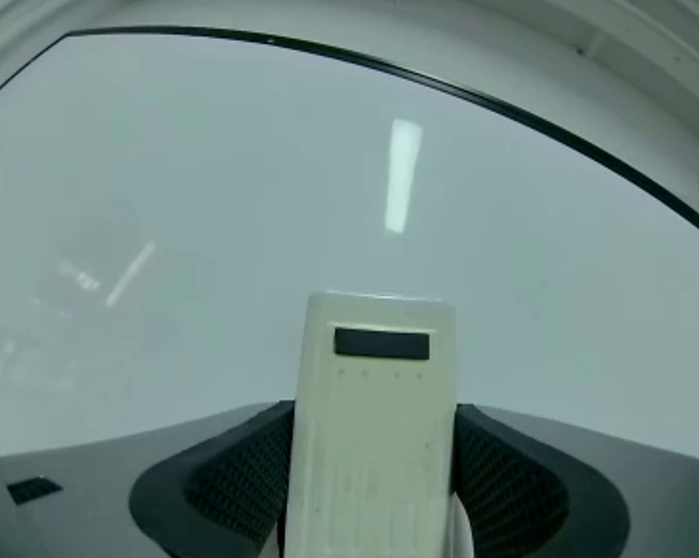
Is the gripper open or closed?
It looks partly open, with the fingers apart.
At what distance from the camera does the surface at (517, 191) appear? Report lengths in centimeters.
15.6 cm
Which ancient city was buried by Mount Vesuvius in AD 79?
Pompeii was buried when Mount Vesuvius erupted in AD 79.
is the point at (364, 451) further away than 4 cm from cam
Yes
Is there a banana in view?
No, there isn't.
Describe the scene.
A wrist or gripper camera looks at a smooth, pale, glossy surface with light reflections and a dark curved edge near the top. At the bottom centre is a long cream-coloured object with a dark rectangle near its top end. Dark, textured gripper fingers sit on either side of it.
